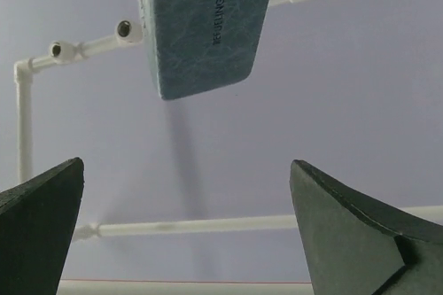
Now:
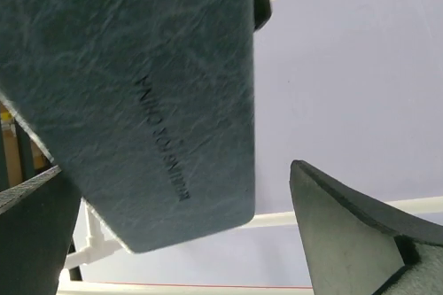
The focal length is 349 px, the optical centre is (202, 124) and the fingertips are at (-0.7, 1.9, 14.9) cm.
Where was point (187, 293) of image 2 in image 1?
[122, 288]
